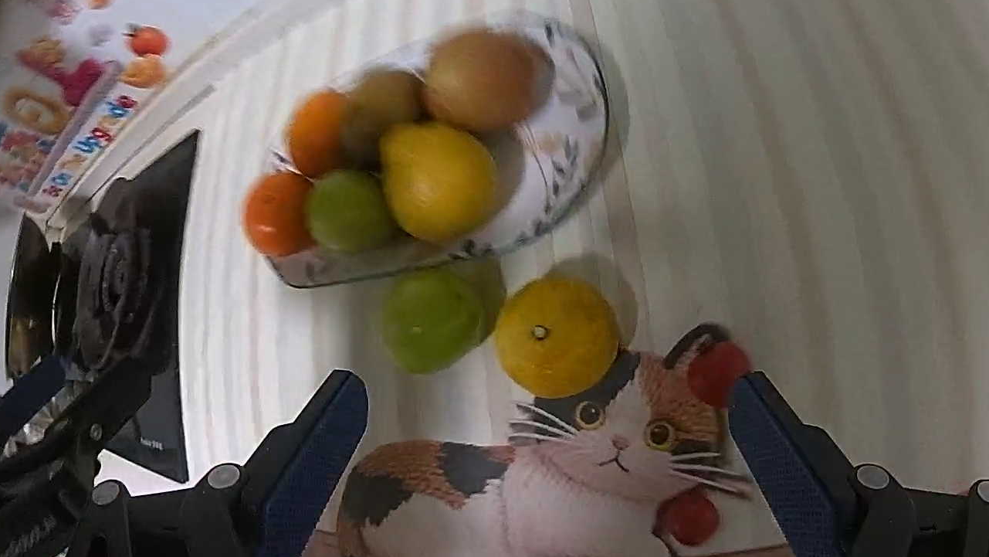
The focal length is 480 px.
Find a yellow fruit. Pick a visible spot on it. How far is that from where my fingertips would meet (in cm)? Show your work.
Where the fingertips would meet: pixel (549, 375), depth: about 12.9 cm
Yellow fruit: pixel (555, 334), depth: about 20.3 cm
Forward = object depth - fingertip depth = 20.3 - 12.9 = 7.4 cm
Right of the fingertips: about 0.3 cm
Down from the fingertips: about 0.2 cm
Total distance = sqrt(forward^2 + right^2 + down^2) = sqrt(7.4^2 + 0.3^2 + 0.2^2) = 7.4 cm
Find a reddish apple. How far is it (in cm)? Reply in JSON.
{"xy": [713, 372], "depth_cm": 22.3}
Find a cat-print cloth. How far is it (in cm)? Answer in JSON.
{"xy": [568, 501], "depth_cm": 23.6}
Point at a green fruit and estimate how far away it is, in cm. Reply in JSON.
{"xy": [345, 208], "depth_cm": 26.2}
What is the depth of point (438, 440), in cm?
26.8
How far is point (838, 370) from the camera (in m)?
0.206
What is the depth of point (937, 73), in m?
0.213
